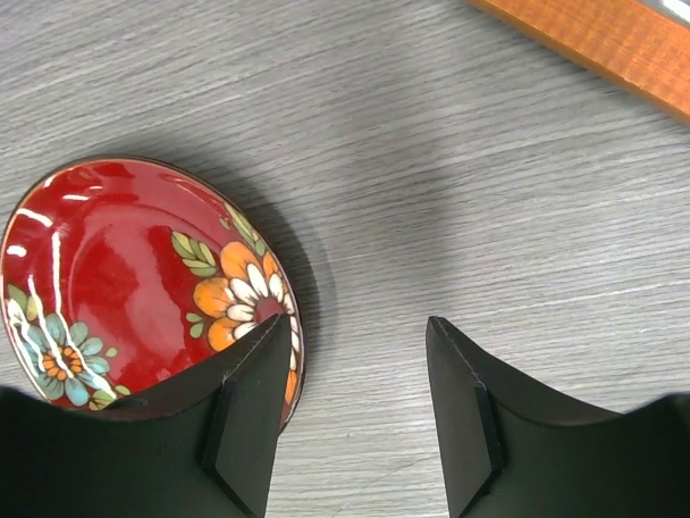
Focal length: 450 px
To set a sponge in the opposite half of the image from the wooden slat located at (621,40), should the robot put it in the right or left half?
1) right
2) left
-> 2
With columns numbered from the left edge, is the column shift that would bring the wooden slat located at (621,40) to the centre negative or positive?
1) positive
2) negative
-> 2
